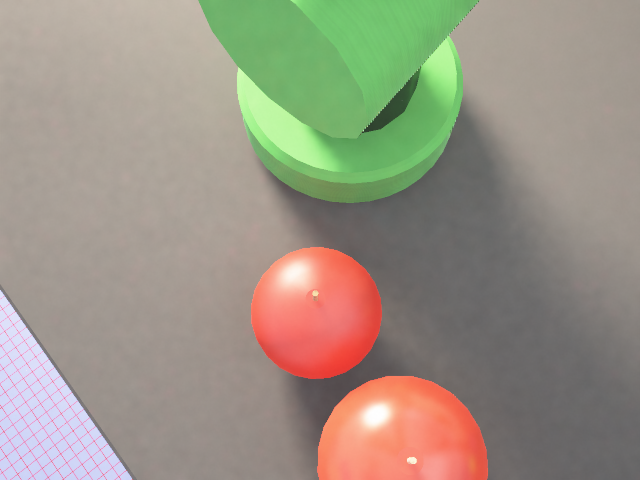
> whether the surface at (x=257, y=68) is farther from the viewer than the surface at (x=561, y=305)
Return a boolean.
false
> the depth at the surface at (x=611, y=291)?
approximately 36.2 cm
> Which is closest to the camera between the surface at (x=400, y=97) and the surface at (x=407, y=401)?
the surface at (x=407, y=401)
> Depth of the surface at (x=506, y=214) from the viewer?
approximately 37.5 cm
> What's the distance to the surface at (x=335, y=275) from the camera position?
approximately 31.0 cm
